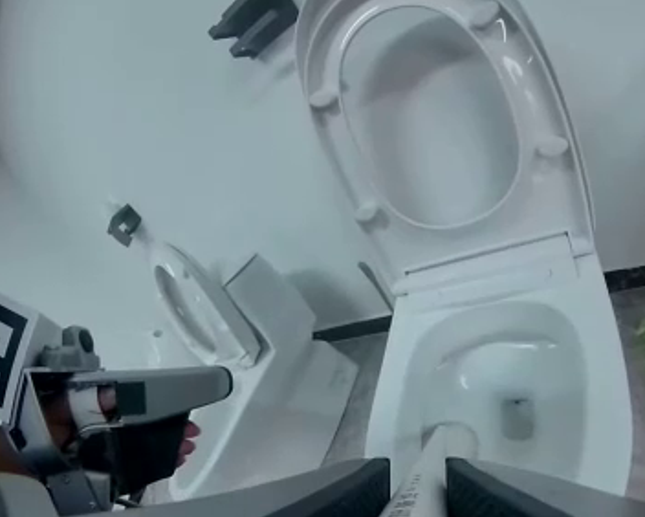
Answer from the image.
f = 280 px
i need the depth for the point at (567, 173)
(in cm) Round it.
29 centimetres, roughly.
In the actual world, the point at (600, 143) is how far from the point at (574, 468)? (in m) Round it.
roughly 0.67 metres
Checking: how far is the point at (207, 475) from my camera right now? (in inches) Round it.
24 inches or so.
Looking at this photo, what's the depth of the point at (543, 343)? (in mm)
About 358 millimetres.
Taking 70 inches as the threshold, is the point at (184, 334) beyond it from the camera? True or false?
false
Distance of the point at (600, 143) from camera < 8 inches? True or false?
false
